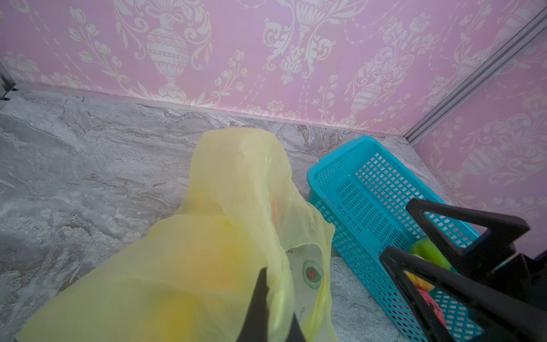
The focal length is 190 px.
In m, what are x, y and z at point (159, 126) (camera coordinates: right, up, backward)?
(-0.253, 0.085, -0.432)

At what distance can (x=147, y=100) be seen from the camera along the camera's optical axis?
0.47 meters

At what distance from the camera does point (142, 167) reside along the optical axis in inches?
14.43

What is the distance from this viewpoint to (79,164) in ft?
1.10

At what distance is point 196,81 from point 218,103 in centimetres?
7.8

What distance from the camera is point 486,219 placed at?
167mm

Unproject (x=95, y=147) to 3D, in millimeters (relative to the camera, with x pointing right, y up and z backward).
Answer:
(-332, 36, -361)

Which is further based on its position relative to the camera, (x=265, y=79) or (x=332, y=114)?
(x=332, y=114)

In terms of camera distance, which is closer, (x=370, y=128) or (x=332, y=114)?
(x=332, y=114)

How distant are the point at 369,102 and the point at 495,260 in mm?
546

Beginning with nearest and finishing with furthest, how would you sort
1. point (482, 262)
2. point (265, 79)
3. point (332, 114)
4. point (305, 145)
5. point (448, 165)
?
point (482, 262), point (265, 79), point (305, 145), point (332, 114), point (448, 165)

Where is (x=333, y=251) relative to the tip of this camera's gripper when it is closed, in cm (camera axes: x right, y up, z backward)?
(12.6, -10.8, -29.4)

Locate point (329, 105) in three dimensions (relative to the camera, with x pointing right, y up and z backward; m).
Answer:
(0.181, 0.181, -0.604)

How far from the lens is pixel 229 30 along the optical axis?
1.333 feet

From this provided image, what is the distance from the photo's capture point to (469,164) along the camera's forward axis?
0.63 m

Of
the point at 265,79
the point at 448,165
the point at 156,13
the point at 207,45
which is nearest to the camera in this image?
the point at 156,13

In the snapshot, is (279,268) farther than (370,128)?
No

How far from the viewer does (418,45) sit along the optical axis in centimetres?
50.2

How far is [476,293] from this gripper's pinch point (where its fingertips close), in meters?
0.11

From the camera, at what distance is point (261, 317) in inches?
2.56

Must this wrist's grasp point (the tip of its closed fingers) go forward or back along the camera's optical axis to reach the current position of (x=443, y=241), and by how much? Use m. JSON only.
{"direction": "forward", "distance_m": 0.096}

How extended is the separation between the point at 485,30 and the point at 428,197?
459 mm

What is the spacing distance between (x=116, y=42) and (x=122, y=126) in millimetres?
159

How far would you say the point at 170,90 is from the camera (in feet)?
1.58

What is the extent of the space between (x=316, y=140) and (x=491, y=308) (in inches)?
19.76

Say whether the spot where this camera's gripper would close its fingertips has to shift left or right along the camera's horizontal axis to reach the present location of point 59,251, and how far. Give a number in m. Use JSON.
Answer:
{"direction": "left", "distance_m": 0.289}

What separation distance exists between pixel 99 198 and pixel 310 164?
1.423 feet
